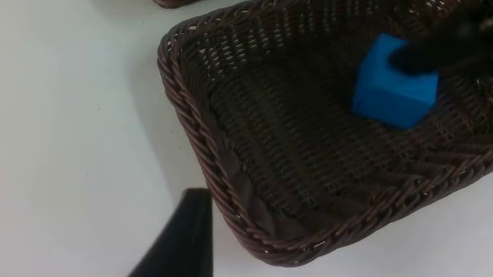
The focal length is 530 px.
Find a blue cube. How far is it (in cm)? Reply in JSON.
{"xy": [391, 97], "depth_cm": 40.6}
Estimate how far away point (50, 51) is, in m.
0.456
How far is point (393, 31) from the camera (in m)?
0.488
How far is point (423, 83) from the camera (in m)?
0.404
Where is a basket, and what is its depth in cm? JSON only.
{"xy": [306, 176], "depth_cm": 41.3}
